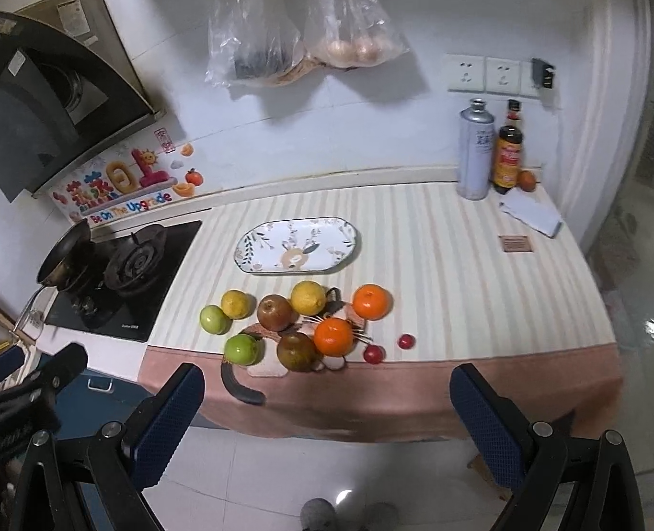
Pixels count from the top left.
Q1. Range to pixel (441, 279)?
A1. Pixel (441, 279) sits about 53.2 centimeters away.

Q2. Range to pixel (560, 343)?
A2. Pixel (560, 343) sits about 38.6 centimeters away.

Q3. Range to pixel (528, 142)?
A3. Pixel (528, 142) sits about 58.3 centimeters away.

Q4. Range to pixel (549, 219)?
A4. Pixel (549, 219) sits about 55.1 centimeters away.

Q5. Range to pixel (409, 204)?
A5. Pixel (409, 204) sits about 68.6 centimeters away.

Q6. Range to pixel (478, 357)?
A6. Pixel (478, 357) sits about 41.8 centimeters away.

